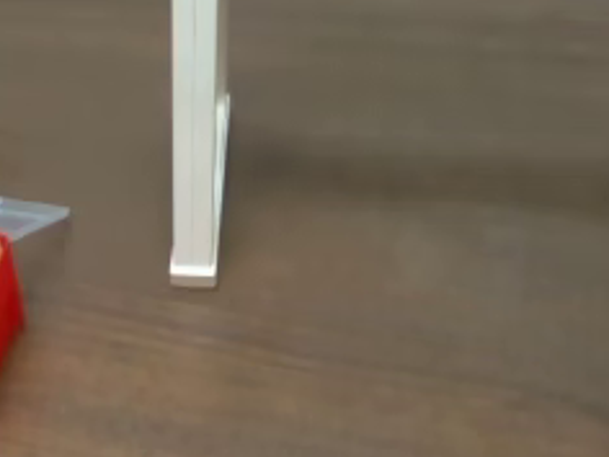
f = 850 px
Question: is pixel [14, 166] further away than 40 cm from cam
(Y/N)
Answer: Y

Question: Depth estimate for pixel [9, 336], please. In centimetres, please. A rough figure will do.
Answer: 41 cm

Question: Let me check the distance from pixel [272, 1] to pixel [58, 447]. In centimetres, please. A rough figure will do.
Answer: 43 cm

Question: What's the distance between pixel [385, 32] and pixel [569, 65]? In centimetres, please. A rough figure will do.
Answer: 13 cm

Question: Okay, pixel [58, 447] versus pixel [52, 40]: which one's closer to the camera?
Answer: pixel [58, 447]

